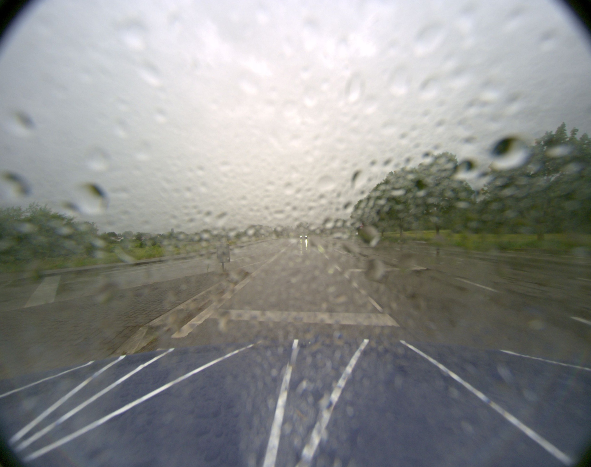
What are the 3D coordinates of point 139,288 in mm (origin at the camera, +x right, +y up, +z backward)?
(-5587, -1861, -7379)

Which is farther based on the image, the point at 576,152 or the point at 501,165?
the point at 501,165

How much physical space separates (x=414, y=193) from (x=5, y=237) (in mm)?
39151

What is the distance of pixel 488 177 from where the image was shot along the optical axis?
2029 centimetres

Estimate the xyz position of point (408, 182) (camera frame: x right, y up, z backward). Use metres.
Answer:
(14.62, 6.94, -27.07)

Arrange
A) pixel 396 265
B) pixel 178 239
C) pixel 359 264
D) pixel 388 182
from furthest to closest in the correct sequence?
1. pixel 178 239
2. pixel 388 182
3. pixel 359 264
4. pixel 396 265

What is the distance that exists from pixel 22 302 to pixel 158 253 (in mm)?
13158

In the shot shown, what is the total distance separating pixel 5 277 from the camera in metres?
11.3

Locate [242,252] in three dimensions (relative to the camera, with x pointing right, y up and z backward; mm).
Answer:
(-5386, -1662, -20645)

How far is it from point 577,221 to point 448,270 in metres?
49.7

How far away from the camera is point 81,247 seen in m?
19.5

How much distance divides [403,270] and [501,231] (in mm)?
59462

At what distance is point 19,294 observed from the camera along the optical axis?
7.51 m

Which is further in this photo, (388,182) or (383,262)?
(388,182)

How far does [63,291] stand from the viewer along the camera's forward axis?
24.0ft

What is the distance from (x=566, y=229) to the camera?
36.0 metres

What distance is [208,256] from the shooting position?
19855 mm

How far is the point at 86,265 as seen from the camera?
13.8m

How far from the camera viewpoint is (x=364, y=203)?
1830 inches

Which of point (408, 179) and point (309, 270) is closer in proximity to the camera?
point (309, 270)

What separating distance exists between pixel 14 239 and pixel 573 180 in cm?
4710

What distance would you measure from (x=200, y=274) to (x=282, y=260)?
16.7 feet

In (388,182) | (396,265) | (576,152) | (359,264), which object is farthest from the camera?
(388,182)
